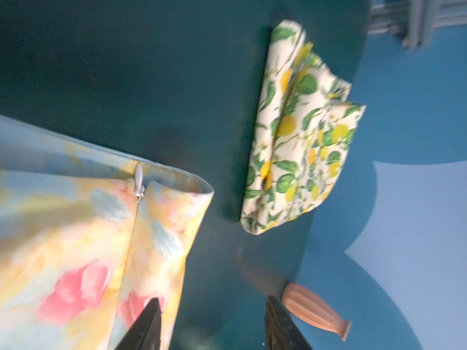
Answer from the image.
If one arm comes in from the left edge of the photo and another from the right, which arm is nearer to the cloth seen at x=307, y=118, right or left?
right
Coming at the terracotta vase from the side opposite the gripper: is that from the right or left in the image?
right
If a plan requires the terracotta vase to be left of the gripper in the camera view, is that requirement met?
no
